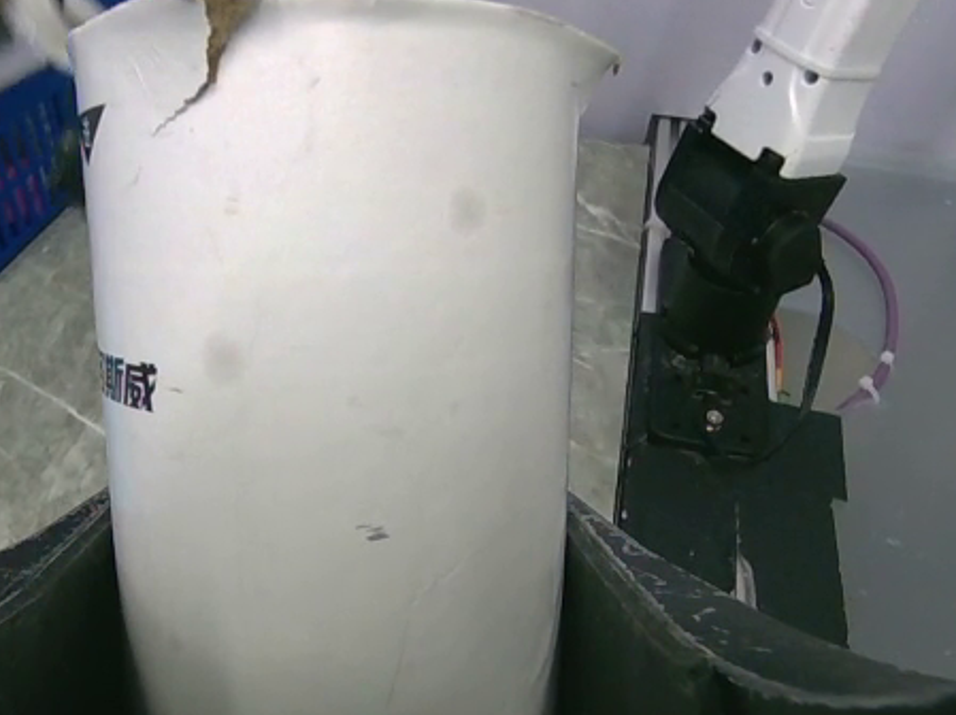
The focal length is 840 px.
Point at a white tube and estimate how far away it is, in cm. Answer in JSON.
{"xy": [350, 375], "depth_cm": 8.5}
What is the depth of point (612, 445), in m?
0.495
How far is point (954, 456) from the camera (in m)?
0.485
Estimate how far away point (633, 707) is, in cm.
8.8
